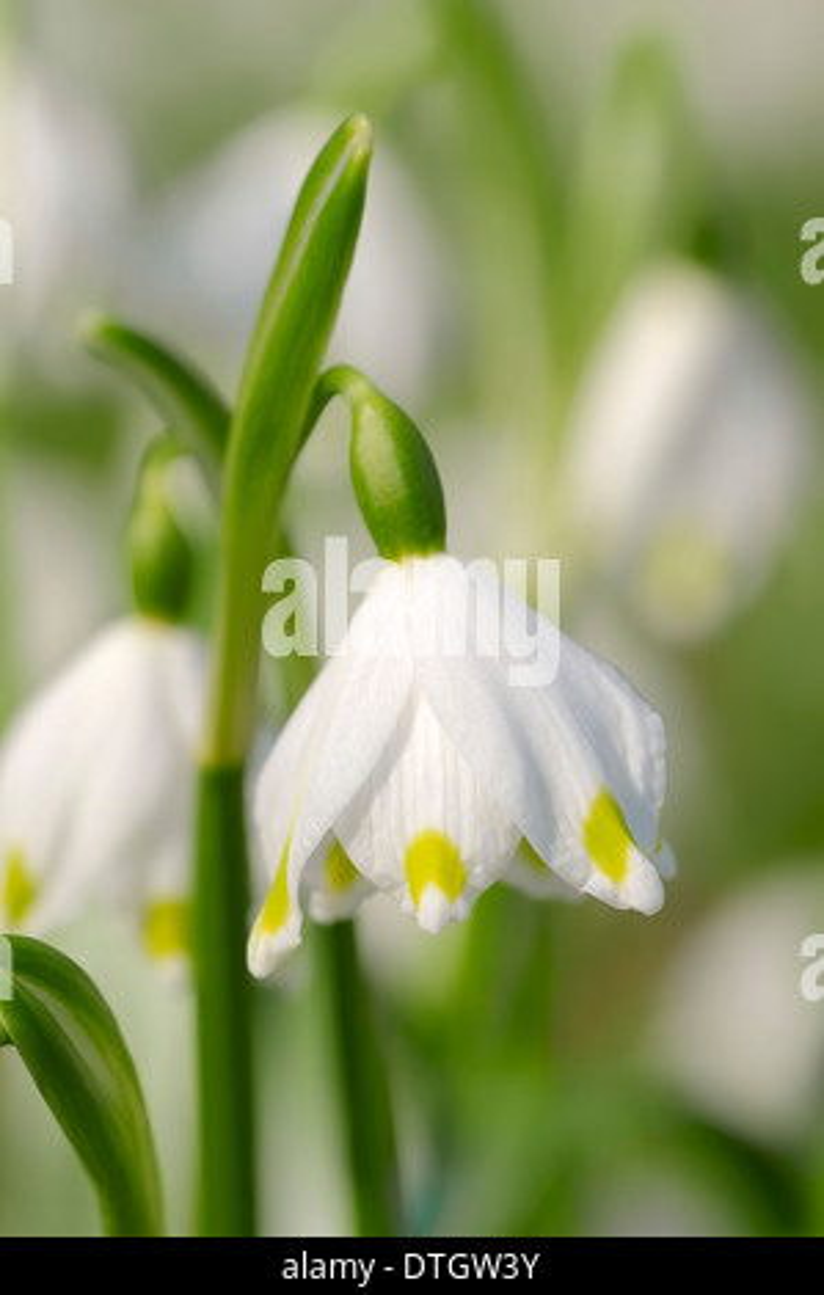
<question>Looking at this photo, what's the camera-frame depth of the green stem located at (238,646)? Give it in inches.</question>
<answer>Roughly 7 inches from the viewpoint.</answer>
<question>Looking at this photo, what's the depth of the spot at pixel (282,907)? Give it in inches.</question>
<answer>Roughly 6 inches from the viewpoint.</answer>
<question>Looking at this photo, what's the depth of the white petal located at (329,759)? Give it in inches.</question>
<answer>Roughly 7 inches from the viewpoint.</answer>
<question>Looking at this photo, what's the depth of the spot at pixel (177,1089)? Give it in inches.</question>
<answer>Roughly 10 inches from the viewpoint.</answer>
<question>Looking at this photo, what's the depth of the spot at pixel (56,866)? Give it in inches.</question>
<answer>Roughly 8 inches from the viewpoint.</answer>
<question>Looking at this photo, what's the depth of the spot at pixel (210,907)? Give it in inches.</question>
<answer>Roughly 7 inches from the viewpoint.</answer>
